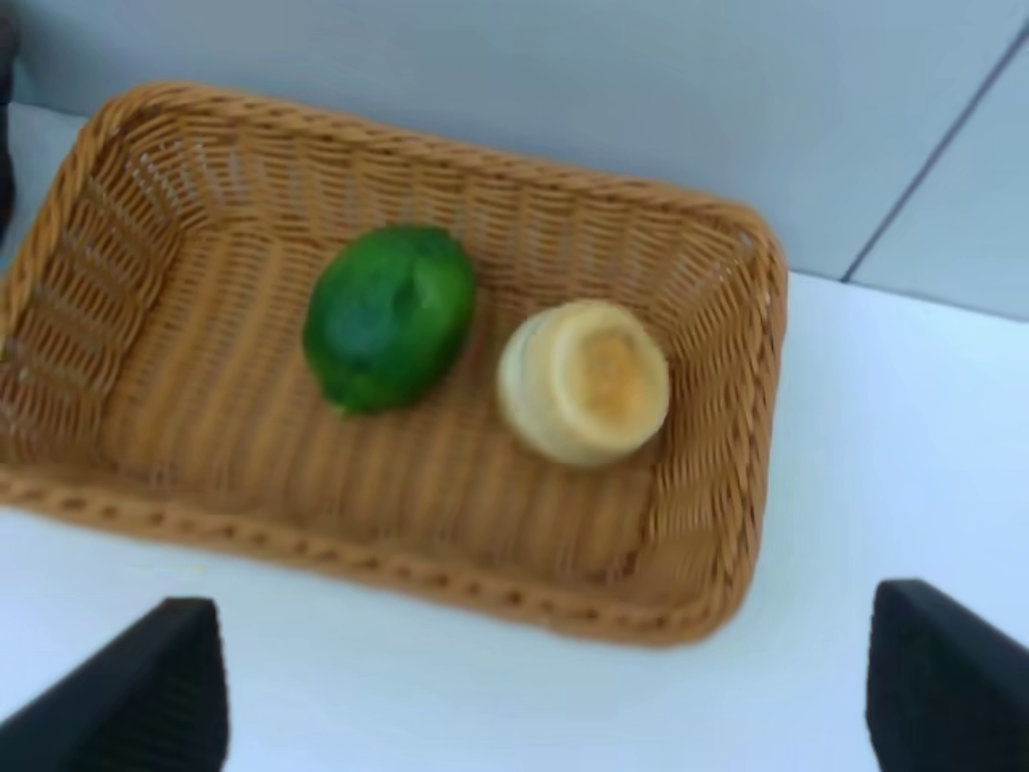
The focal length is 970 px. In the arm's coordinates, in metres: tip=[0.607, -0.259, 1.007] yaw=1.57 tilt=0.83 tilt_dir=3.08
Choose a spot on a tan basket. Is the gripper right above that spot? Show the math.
Tan basket: at (404, 555)
Spot straight below the gripper: below the image
Offset right in the image: about -0.028 m
Offset up in the image: about 0.070 m
Image right, in the arm's axes = (cos(yaw), sin(yaw)) = (cos(1.57), sin(1.57)) = (0.001, 1.000)
Image up, in the arm's axes = (-sin(yaw), cos(yaw)) = (-1.000, 0.001)
Move = offset right * image right + offset up * image up = -0.028 * (0.001, 1.000) + 0.070 * (-1.000, 0.001) = (-0.070, -0.028) m
Goal = tip + move = (0.607, -0.259) + (-0.070, -0.028) = (0.537, -0.287) m
Length of the move = sqrt((-0.070)^2 + (-0.028)^2) = 0.075 m
Lined up (within 0.02 m)? 0.075 >= 0.02, so no
